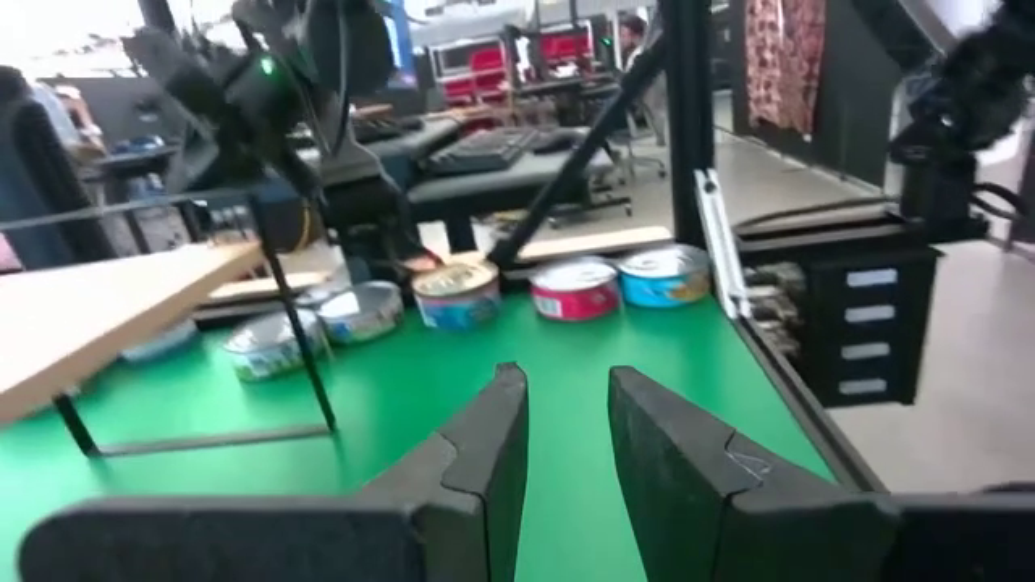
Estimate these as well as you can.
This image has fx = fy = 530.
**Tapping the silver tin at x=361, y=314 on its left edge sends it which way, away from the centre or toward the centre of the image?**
Toward the centre.

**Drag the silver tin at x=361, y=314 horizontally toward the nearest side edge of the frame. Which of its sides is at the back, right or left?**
Right.

